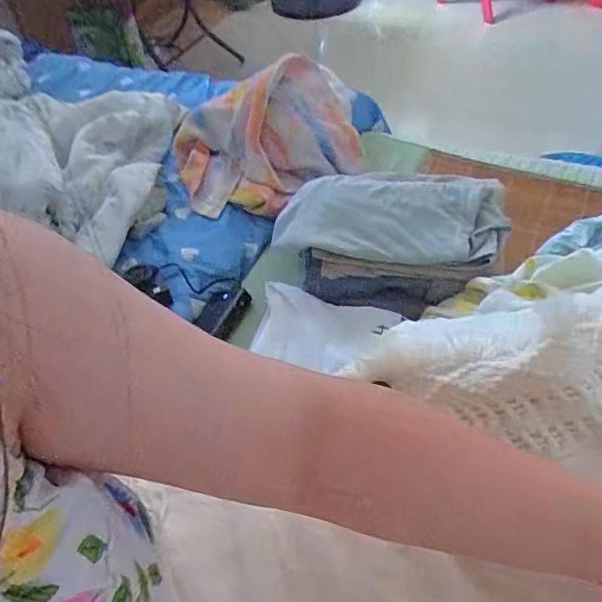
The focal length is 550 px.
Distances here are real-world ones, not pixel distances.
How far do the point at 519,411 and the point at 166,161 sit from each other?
849 millimetres

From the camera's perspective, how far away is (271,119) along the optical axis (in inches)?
37.78

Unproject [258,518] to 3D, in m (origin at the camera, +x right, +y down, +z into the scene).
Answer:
(-0.033, 0.166, 0.421)

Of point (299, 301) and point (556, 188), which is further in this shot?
point (556, 188)

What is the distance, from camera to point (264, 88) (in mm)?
950

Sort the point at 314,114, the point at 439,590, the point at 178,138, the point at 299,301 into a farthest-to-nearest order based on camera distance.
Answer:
the point at 178,138
the point at 314,114
the point at 299,301
the point at 439,590

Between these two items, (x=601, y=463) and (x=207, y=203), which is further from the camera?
(x=207, y=203)

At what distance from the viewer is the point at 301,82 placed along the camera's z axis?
95.0 cm

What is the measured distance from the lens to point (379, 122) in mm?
1174

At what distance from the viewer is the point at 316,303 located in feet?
2.571

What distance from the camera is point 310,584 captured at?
39.4cm

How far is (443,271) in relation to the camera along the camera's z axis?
718 mm

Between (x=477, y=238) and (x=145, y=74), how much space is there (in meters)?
1.099

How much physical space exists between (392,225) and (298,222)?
0.131 meters

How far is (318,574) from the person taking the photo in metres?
0.398

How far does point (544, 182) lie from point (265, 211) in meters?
0.513

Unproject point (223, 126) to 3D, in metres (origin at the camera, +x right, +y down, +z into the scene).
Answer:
(-0.144, -0.326, 1.030)

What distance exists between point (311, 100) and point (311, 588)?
813 millimetres

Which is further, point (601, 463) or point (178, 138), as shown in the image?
point (178, 138)

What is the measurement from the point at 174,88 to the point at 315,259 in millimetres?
864

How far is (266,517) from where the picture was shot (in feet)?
1.386

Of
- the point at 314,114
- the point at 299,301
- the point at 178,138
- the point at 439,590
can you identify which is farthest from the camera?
the point at 178,138

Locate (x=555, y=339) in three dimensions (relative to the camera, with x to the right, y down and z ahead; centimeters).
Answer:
(17.8, 2.7, 38.8)
